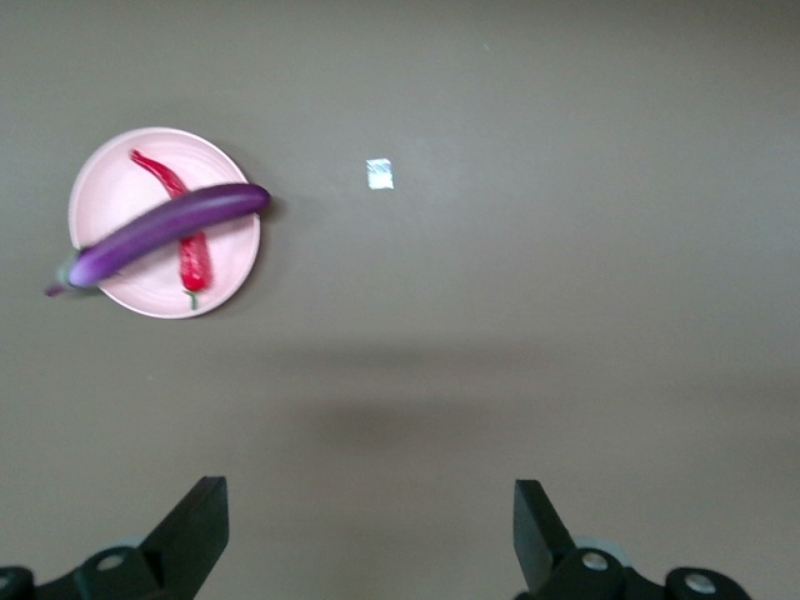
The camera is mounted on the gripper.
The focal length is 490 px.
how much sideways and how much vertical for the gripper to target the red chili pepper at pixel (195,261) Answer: 211 millimeters left, 78 millimeters up
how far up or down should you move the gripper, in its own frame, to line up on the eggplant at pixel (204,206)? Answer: 132 millimeters up
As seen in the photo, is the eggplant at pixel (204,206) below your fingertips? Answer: no
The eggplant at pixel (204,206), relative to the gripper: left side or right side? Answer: left
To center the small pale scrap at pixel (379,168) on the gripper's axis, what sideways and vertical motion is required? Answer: 17 millimeters left, 178 millimeters up
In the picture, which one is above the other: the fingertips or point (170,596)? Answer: the fingertips
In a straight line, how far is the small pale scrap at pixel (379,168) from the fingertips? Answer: approx. 417 millimeters
